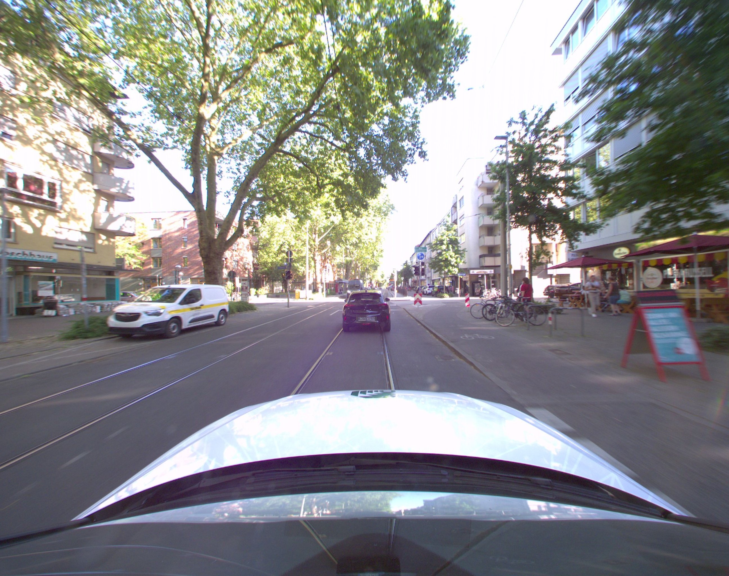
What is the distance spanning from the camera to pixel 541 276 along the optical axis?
33155mm

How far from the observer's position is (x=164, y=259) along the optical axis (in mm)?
42228

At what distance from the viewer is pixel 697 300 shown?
33.3ft

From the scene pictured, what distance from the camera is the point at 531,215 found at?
1327 centimetres

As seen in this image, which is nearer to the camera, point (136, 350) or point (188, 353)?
point (188, 353)

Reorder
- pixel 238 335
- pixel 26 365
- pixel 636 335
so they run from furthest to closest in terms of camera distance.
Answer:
pixel 238 335, pixel 26 365, pixel 636 335

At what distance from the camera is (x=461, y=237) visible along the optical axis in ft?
138

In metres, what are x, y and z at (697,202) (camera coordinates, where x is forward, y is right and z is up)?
(6.63, 7.96, 2.01)

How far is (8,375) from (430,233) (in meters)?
69.0

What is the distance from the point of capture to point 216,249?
1504 centimetres

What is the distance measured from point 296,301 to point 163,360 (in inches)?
1026

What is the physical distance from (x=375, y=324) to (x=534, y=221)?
1107cm

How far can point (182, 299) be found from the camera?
31.8ft

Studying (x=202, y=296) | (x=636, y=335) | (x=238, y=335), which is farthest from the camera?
(x=202, y=296)

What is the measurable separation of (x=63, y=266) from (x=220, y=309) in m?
13.1

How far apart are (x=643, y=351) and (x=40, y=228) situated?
27.3 meters

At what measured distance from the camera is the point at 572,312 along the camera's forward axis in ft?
44.3

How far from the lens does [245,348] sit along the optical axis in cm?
713

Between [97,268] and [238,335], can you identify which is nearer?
[238,335]

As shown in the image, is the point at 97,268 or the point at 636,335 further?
the point at 97,268

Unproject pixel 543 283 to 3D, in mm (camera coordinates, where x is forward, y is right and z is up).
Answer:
(33127, 21155, 295)

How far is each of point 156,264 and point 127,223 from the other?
26.5 meters

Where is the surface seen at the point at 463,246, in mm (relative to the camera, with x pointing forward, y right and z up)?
(40578, 13984, 5834)
